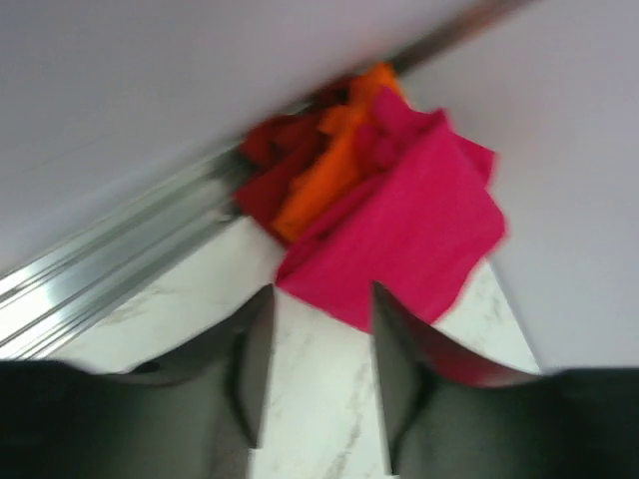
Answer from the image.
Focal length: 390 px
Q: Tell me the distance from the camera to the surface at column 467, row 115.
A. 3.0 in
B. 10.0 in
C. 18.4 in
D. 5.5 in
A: C.
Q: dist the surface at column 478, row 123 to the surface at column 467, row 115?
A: 0.6 in.
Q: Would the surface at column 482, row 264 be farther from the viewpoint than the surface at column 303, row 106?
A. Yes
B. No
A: A.
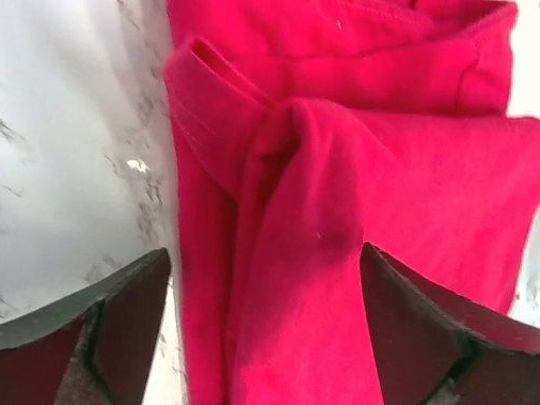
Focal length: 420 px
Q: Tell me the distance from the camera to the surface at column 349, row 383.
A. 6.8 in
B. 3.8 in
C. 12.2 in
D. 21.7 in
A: A.
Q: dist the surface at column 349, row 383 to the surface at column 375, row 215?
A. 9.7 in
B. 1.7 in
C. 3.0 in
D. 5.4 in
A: C.
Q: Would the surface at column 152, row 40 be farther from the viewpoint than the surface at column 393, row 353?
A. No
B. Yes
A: B.
